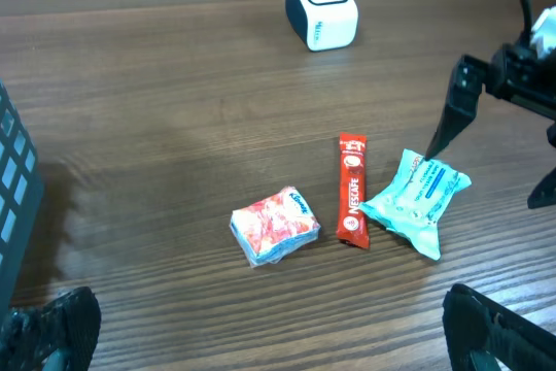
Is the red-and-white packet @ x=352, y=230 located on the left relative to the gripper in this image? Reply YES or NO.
NO
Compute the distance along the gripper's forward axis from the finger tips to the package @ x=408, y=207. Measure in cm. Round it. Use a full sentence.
The fingertips would draw level with the package @ x=408, y=207 after a forward move of 21 cm.
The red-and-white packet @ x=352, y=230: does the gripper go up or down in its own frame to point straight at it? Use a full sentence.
In the gripper's frame, the vertical direction toward the red-and-white packet @ x=352, y=230 is down.
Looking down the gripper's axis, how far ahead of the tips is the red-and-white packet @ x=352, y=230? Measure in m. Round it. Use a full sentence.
Counting only the direction the gripper points, the red-and-white packet @ x=352, y=230 is ahead of the jaw tips by 0.20 m.
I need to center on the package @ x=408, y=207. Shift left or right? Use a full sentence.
To center on the package @ x=408, y=207, the arm must translate right.
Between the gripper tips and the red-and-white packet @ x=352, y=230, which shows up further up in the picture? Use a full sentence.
In the picture, the red-and-white packet @ x=352, y=230 appears further up.
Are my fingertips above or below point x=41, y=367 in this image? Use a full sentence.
The fingertips appear above point x=41, y=367 in the image.
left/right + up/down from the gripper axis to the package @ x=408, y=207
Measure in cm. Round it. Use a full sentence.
The sideways and vertical offset from the gripper's axis to the package @ x=408, y=207 is 13 cm right and 9 cm down.
